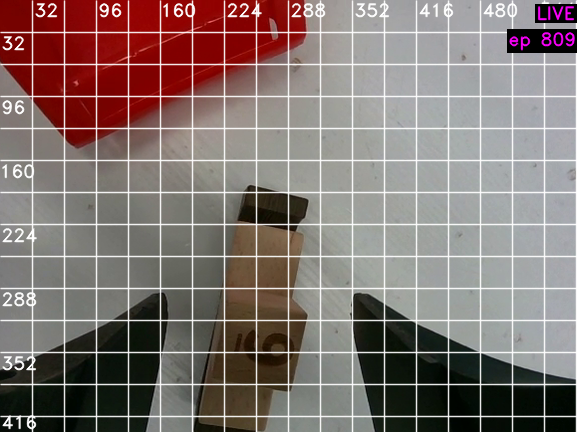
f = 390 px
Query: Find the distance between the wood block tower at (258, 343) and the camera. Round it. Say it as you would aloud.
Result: Fourteen centimetres
